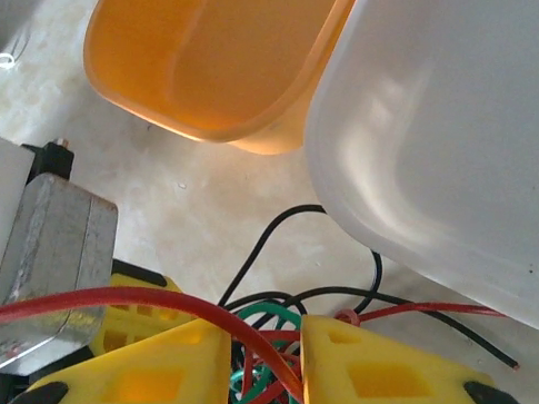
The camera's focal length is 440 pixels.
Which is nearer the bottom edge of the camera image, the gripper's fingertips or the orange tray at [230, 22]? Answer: the gripper's fingertips
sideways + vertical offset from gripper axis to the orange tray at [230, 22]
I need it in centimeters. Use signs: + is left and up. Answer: [+2.2, +3.4]
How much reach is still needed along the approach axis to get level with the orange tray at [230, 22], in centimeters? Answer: 24.5
